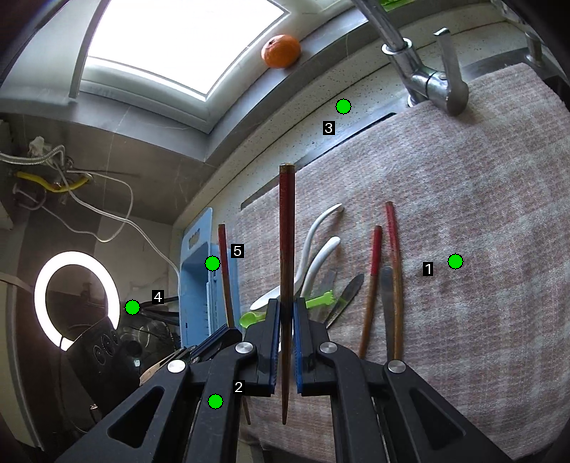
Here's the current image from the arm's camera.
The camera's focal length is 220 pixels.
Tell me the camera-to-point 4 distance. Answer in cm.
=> Roughly 48.4 centimeters.
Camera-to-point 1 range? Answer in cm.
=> Close to 14.0 centimeters.
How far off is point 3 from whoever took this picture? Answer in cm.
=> It's about 30.5 centimeters away.
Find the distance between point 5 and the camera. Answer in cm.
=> It's roughly 34.4 centimeters from the lens.
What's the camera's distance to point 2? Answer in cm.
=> 5.1 centimeters, roughly.
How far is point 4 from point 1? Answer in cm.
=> Looks like 67.7 centimeters.
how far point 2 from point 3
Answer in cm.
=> Estimated: 39.6 centimeters.
